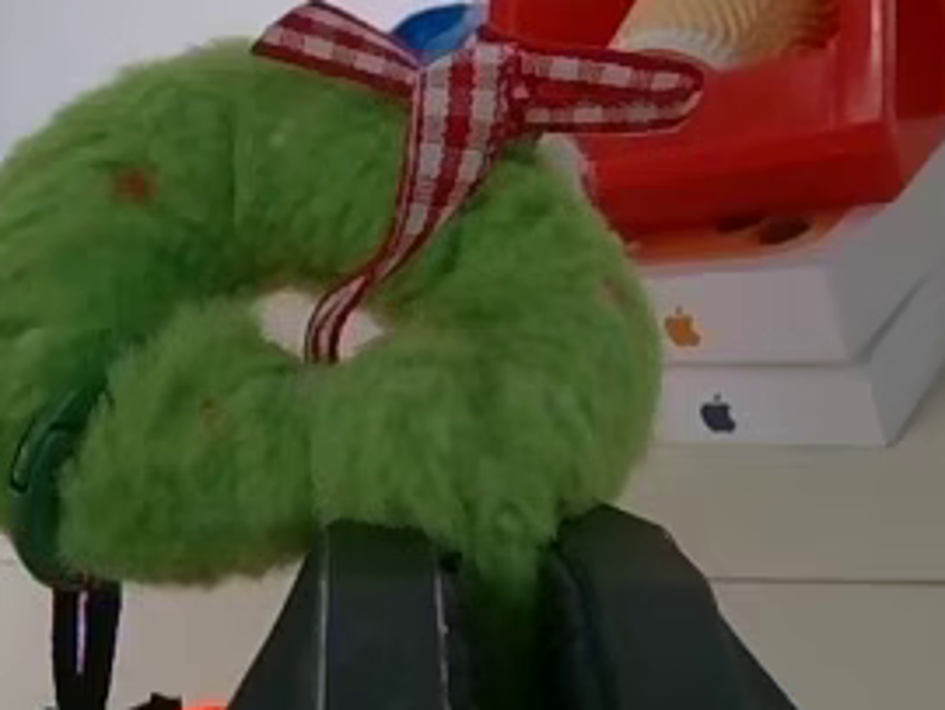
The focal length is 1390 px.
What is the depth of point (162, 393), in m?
0.101
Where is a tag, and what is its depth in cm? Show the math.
Pixel: (50, 491)
Endpoints: (39, 577), (59, 397)
Size in the image = √((59 - 39)² + (577 - 397)²) = 181 px
Real size ≈ 1.4 cm
Distance = focal length × real size / size in the image = 1390 × 1.4 / 181 = 10.8 cm
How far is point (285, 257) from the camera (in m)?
0.111
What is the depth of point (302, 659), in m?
0.076
